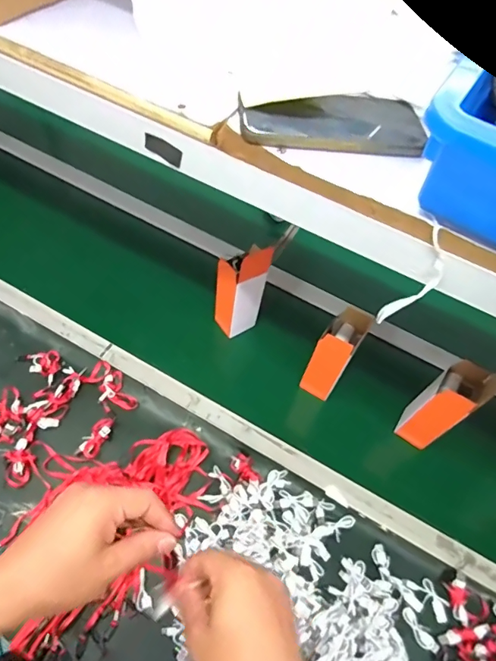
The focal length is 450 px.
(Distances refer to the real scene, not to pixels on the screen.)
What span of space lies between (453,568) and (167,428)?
51.3 centimetres

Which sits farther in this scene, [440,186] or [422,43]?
[422,43]

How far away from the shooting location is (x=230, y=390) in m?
1.19

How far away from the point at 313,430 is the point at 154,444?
356 millimetres

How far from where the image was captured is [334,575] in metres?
0.70

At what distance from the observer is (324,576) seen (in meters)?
0.70

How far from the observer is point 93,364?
0.85m

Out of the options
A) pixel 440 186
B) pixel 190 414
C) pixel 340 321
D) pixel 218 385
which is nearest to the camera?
pixel 440 186

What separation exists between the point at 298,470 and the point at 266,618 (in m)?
0.45

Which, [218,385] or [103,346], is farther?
[218,385]

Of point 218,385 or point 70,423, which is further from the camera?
point 218,385

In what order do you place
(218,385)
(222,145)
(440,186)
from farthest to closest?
(218,385) > (222,145) > (440,186)

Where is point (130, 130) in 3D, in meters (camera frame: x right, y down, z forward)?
(-0.109, -0.185, 0.418)

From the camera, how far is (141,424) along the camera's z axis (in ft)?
2.62

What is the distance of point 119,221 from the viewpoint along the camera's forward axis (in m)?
1.33

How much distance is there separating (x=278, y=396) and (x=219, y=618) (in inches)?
32.57

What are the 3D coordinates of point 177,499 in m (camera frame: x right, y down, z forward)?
(-0.115, 0.275, 0.731)

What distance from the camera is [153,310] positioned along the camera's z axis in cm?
130.0

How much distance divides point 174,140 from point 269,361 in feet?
2.61

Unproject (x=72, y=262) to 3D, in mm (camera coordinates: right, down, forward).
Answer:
(-542, -209, 1392)

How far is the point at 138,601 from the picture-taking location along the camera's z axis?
65.3cm

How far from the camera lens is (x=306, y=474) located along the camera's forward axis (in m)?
0.77

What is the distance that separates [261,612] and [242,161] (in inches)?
13.77
